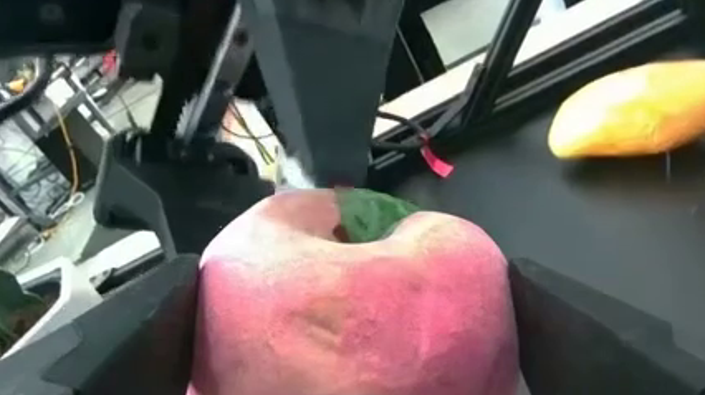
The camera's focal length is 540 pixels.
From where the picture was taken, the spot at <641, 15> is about 52.0 centimeters away.
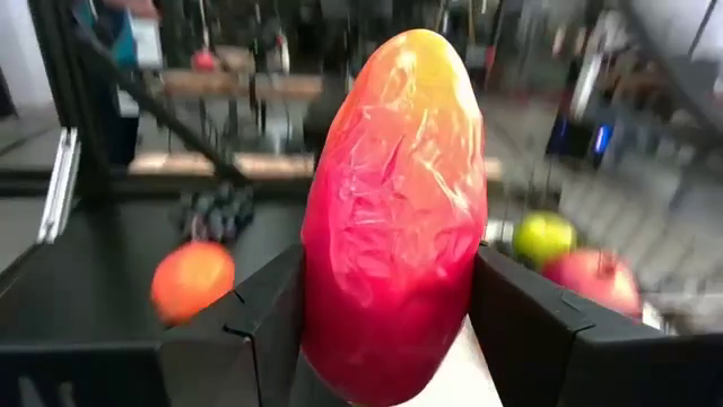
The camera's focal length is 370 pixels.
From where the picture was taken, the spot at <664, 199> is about 271.9 centimeters away.
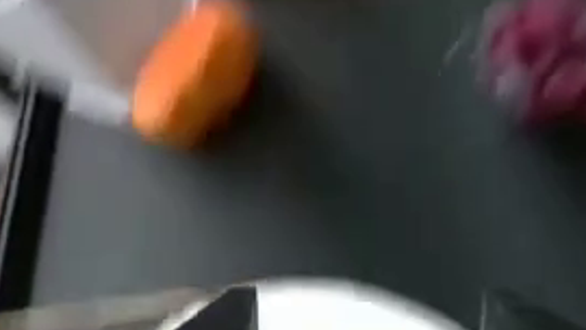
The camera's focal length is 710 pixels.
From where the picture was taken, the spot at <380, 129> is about 39.4 centimeters away.
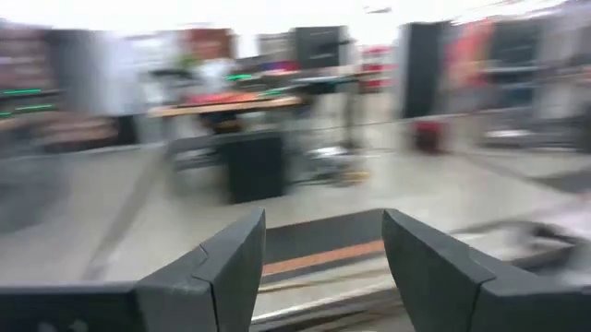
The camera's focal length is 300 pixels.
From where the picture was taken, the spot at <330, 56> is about 307.4 centimeters away.
